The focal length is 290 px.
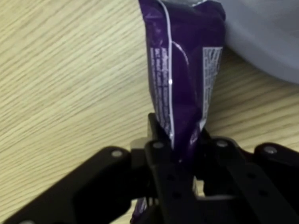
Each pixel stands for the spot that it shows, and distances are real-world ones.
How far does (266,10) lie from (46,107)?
0.532 ft

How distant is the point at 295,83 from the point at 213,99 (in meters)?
0.047

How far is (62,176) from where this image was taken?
248 millimetres

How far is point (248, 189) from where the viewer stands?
0.093m

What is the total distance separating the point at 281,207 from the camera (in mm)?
85

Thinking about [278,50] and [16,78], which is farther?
[16,78]

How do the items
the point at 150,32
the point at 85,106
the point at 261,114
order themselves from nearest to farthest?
the point at 150,32 → the point at 261,114 → the point at 85,106

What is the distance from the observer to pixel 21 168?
0.834ft

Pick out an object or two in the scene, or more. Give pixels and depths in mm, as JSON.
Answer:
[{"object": "purple-wrapped snack bar", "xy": [187, 64], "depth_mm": 124}]

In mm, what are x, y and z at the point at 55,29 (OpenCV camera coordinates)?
(-64, -56, 189)

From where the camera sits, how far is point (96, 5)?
6.96 inches

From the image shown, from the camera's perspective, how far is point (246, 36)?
0.503ft

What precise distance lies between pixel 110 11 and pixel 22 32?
0.221ft

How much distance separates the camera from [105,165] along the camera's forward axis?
11.0 cm

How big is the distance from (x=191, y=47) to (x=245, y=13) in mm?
54

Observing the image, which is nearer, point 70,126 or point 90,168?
point 90,168

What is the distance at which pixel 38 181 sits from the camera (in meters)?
0.257

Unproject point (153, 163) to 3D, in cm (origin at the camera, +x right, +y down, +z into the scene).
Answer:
(0.1, 1.9, 11.0)
